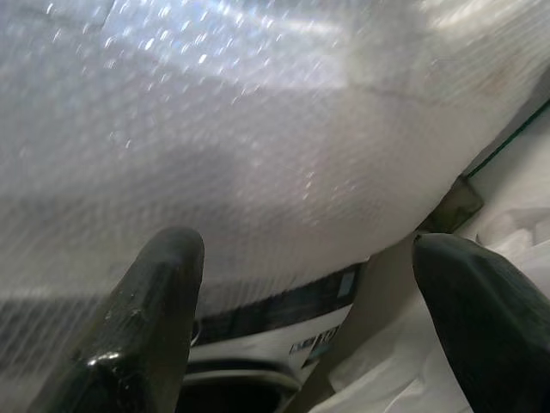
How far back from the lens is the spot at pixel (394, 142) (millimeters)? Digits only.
278
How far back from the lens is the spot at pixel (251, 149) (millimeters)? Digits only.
223
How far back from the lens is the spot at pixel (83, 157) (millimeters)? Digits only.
191
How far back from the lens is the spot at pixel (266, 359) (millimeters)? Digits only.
479
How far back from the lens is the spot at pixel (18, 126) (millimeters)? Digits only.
169
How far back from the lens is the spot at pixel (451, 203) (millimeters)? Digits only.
497
